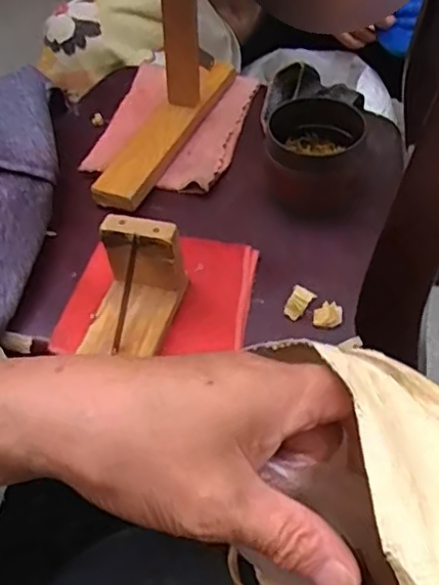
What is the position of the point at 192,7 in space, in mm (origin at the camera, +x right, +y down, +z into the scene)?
(-28, -301, 662)

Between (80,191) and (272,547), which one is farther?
(80,191)

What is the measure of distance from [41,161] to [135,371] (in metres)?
0.416

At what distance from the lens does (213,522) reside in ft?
0.733

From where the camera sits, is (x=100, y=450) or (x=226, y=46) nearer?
(x=100, y=450)

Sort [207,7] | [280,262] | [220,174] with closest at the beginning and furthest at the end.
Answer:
[280,262]
[220,174]
[207,7]

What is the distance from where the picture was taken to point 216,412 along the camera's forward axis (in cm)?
22.6

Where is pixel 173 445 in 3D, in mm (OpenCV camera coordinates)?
(-16, 53, 219)

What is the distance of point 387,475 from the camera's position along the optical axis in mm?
217

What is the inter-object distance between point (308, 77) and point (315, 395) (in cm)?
56.7

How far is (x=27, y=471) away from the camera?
0.229 meters

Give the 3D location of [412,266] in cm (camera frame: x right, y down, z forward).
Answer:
(12.3, -1.7, 39.5)

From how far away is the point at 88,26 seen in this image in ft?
2.883

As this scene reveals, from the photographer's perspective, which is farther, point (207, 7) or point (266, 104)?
point (207, 7)

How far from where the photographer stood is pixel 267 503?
231mm

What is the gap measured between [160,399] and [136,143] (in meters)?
0.502

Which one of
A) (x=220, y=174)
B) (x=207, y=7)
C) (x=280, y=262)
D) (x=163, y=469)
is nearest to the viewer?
(x=163, y=469)

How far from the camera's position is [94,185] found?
626 millimetres

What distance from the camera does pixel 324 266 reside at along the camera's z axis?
0.584 meters

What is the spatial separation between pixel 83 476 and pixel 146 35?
0.854 m

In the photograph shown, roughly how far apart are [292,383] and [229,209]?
41.3cm

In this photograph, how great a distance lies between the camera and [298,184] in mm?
607

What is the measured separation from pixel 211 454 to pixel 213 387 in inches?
0.93
